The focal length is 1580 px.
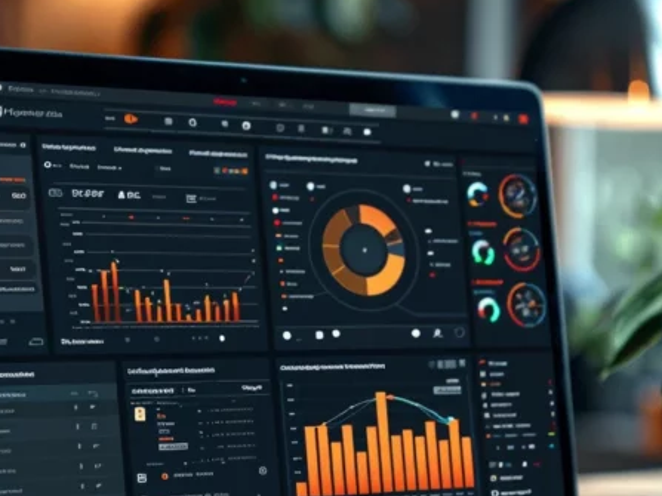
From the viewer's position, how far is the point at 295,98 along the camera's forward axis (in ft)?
3.68

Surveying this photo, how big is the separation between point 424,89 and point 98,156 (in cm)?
26

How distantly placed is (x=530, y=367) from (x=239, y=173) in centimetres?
26

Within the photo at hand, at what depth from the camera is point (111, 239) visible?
103 cm

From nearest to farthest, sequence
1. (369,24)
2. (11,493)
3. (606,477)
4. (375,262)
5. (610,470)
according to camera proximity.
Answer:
1. (11,493)
2. (375,262)
3. (606,477)
4. (610,470)
5. (369,24)

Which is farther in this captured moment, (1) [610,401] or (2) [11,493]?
(1) [610,401]

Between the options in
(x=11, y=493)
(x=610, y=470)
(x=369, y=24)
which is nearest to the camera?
(x=11, y=493)

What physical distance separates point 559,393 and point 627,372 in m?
2.25

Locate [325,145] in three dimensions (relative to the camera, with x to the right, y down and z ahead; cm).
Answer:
(0, -7, 112)

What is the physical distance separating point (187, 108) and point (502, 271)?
0.27 m

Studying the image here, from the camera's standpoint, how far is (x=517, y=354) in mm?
1156

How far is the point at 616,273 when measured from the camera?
3.99 meters

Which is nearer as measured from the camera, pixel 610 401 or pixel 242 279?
pixel 242 279

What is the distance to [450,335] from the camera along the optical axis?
1.14m

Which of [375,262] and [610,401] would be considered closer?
[375,262]

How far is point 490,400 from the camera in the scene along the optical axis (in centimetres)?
114

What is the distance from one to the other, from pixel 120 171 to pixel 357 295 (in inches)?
7.5

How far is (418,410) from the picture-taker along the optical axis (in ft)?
3.63

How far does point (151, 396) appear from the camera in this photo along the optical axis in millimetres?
1017

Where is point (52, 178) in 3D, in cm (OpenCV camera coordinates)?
(-18, -4, 102)

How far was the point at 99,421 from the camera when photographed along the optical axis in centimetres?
99

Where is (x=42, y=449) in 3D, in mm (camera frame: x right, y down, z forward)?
(-178, 124, 969)

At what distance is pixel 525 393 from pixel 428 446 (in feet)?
0.31
